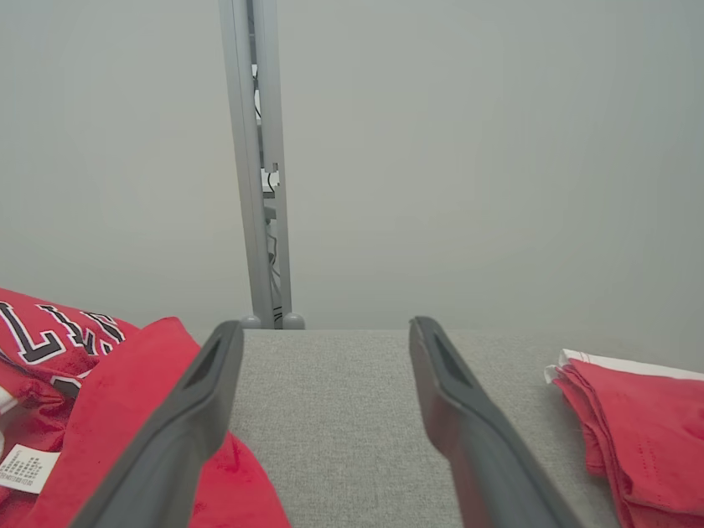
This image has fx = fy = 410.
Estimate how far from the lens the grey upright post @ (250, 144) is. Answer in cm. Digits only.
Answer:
62.5
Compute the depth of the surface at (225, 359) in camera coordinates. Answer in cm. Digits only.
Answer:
9.2
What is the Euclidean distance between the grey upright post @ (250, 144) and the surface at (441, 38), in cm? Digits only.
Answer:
31.1
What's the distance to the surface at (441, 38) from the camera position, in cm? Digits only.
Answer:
57.8
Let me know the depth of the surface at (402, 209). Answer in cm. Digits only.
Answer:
66.4
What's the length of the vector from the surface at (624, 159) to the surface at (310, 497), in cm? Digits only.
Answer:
64.8
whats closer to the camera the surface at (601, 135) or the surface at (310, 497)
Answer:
surface at (310, 497)
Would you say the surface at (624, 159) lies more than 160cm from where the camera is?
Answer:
no
